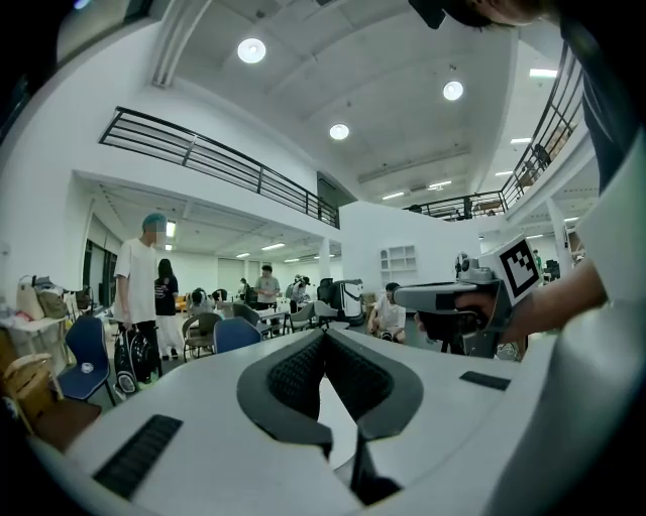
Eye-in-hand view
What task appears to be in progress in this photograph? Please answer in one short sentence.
A person appears to be operating hand-held gripper devices, although no specific object is clearly being manipulated.
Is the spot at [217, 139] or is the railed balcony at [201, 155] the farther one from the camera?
the spot at [217, 139]
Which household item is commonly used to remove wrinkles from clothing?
A clothes iron
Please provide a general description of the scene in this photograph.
The photograph shows a wide, fisheye view of a bright indoor space with white walls, round ceiling lights and dark-railed upper levels. Several people are standing or sitting among chairs and tables in the background. In the foreground, dark gripper jaws extend over a pale surface, and a hand at the right holds a device bearing a black-and-white square marker.
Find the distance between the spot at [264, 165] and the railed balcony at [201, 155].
1.59 m
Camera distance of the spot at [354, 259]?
5.29 m
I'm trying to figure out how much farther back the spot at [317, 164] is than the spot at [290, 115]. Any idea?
1.30 m
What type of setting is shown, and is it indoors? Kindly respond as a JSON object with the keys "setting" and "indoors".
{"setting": "large open workspace with tables and chairs", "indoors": true}
